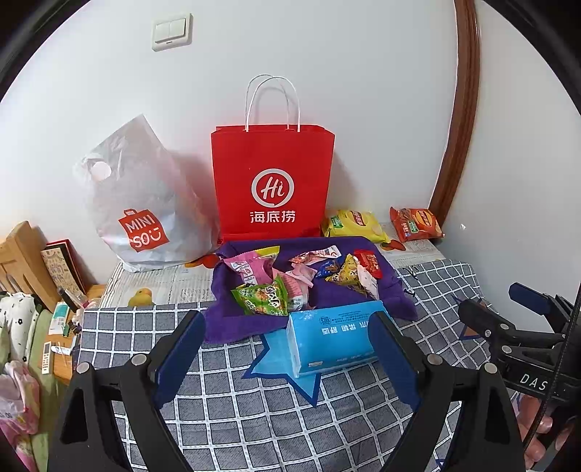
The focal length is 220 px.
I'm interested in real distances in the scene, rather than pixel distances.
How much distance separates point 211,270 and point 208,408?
0.287 m

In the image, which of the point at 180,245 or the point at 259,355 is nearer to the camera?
the point at 259,355

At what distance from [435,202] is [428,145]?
20.7 centimetres

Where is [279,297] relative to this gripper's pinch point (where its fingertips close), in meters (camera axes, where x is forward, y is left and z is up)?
(0.188, 0.011, -0.030)

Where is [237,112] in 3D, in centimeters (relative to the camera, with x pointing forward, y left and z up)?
(40.1, 10.5, 29.8)

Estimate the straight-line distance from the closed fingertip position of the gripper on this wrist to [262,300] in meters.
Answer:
0.189

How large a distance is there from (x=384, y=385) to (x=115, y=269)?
604mm

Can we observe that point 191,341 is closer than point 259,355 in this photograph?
Yes

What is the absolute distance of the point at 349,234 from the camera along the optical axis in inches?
20.79

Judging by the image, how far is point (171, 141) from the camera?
40.4 cm

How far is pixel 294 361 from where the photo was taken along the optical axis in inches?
11.39

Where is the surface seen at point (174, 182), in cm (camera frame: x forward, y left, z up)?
(35.9, 20.7, 12.9)

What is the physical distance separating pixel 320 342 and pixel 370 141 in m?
0.492

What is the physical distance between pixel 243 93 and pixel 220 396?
54.7 cm

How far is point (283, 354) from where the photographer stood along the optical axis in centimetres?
31.3

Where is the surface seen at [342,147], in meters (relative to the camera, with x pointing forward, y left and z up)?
(0.498, -0.138, 0.261)

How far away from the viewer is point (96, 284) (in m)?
0.604

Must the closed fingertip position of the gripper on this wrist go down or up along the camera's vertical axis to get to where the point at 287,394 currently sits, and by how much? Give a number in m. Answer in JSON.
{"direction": "down", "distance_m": 0.161}

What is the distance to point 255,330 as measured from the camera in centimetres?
32.1

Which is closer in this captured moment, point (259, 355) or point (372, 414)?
point (372, 414)

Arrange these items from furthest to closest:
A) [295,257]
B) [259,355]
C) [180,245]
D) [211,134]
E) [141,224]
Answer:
[295,257]
[180,245]
[141,224]
[211,134]
[259,355]

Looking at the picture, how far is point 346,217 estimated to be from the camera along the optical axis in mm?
564

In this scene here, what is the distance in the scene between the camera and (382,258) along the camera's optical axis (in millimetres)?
463

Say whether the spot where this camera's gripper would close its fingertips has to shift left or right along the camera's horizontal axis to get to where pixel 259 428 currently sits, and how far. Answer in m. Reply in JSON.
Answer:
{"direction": "left", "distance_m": 0.035}

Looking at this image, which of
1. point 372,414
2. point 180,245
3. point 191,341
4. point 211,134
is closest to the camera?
point 191,341

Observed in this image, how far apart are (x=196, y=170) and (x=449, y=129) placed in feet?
2.465

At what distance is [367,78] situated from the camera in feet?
1.256
